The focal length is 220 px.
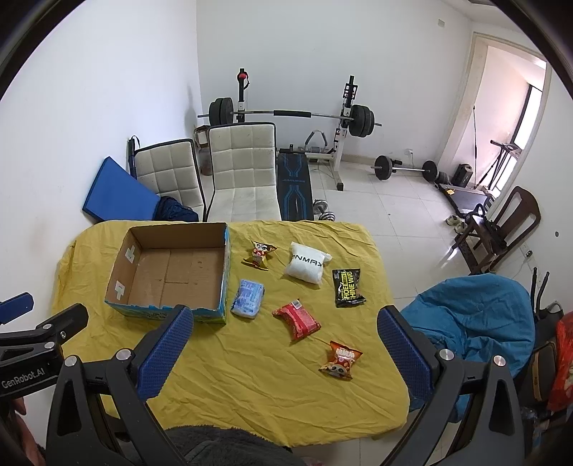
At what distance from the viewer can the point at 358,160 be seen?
2384 mm

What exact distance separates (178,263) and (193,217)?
0.58m

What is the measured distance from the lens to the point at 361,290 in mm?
577

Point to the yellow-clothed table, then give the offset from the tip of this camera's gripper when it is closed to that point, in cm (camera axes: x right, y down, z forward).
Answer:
(243, 376), offset (-9.6, 26.8, 30.3)

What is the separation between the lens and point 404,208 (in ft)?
6.38

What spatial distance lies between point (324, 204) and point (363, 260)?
46.11 inches

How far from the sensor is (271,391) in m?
0.41

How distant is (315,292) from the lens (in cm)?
57.7

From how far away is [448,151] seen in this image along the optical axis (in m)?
2.07

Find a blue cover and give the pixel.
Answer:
[476, 323]

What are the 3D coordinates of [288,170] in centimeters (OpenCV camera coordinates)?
(2.6, -63.4, 186.4)

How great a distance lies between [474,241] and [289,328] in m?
2.30

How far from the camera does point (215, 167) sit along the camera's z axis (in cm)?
120.6

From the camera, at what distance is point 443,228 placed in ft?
5.94

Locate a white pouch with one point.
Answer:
[306, 267]

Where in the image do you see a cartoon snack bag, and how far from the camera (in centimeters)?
[259, 253], 60.6 centimeters

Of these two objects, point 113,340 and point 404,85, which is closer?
point 113,340

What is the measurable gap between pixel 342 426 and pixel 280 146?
231.9cm

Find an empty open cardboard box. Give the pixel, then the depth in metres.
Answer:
[172,272], 0.581 metres

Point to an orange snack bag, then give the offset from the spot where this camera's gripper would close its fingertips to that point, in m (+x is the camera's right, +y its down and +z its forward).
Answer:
[341, 359], offset (0.123, 0.220, 0.300)

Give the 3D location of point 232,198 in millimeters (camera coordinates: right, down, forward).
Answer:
(-312, -268, 1265)

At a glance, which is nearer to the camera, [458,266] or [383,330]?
[383,330]

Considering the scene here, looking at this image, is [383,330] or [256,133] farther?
[256,133]
